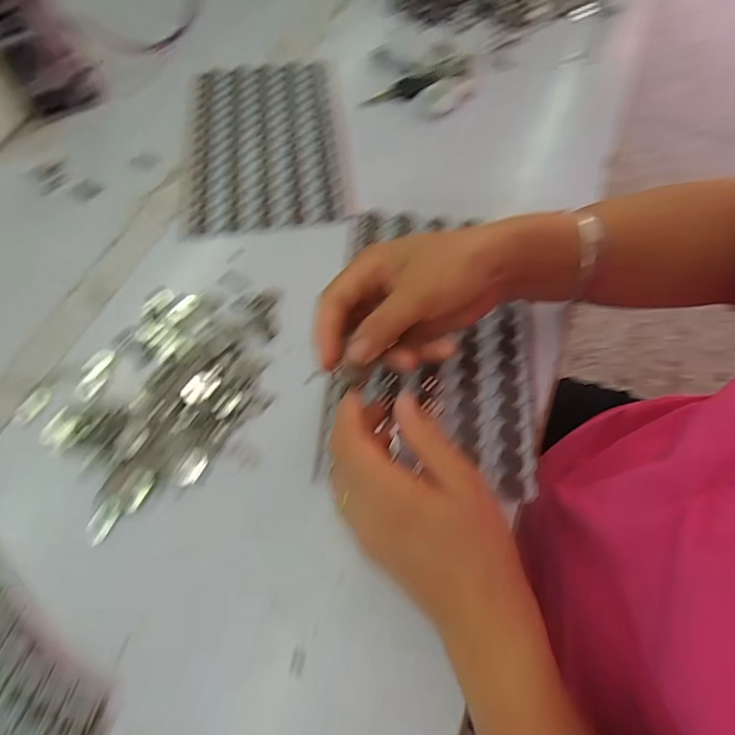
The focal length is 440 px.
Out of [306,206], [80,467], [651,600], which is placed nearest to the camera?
[651,600]

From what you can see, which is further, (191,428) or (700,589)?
(191,428)

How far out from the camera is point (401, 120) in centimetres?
47.8

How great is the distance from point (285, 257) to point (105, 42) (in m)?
0.357

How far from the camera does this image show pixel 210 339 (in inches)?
14.15

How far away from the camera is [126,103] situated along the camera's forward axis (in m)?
0.485

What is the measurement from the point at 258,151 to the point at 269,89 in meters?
0.105

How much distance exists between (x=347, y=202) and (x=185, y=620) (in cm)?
36.2

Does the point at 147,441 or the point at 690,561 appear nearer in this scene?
the point at 690,561

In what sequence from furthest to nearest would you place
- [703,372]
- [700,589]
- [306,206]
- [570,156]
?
[703,372] > [570,156] > [306,206] > [700,589]

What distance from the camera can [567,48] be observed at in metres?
0.532

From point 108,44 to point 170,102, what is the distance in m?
0.101

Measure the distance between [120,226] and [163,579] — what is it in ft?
1.064

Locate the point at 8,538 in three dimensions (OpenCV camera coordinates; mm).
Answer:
(-233, 111, 287)

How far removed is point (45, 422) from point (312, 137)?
0.359m

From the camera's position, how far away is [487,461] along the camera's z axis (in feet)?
1.019

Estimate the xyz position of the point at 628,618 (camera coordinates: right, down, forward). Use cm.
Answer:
(15.0, 14.4, 24.9)

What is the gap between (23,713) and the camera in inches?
9.58

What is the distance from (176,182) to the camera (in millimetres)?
441

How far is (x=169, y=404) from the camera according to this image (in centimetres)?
33.0

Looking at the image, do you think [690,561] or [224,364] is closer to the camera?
[690,561]

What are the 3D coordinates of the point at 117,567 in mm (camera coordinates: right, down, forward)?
(-159, 128, 281)

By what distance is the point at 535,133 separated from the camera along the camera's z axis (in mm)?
500
